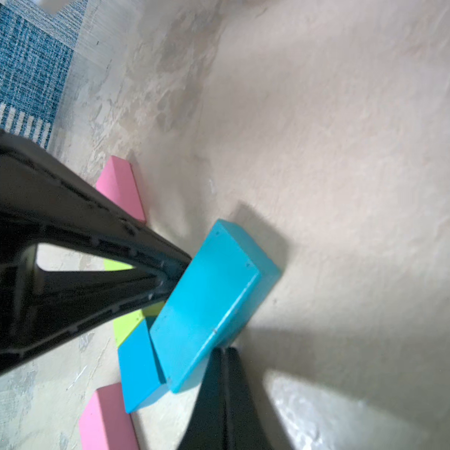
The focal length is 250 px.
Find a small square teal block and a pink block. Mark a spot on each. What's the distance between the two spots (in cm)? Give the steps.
Small square teal block: at (230, 277), depth: about 8.9 cm
Pink block: at (105, 422), depth: about 12.8 cm
Difference across the image: about 9.9 cm
Depth difference = 12.8 - 8.9 = 3.9 cm
Straight-line distance = sqrt(difference across the image^2 + depth difference^2) = sqrt(9.9^2 + 3.9^2) = 10.6 cm
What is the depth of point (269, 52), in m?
0.12
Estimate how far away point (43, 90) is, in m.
0.48
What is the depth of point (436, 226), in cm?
6.6
